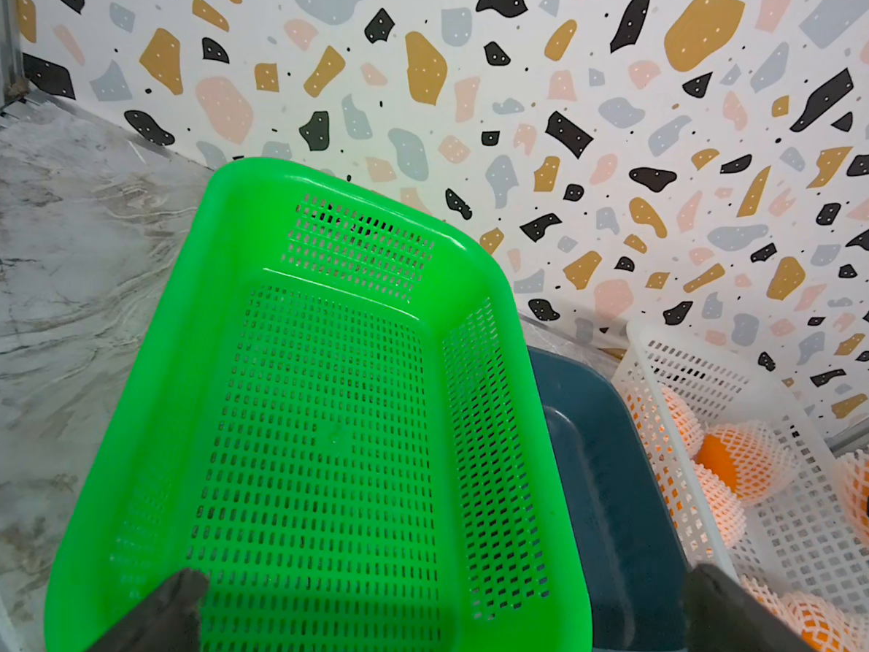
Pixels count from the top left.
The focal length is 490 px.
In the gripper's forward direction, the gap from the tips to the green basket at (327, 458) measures 22.0 centimeters.
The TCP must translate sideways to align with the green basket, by 8.3 centimeters to the left.
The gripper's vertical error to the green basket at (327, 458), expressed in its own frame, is 16.6 centimeters down.
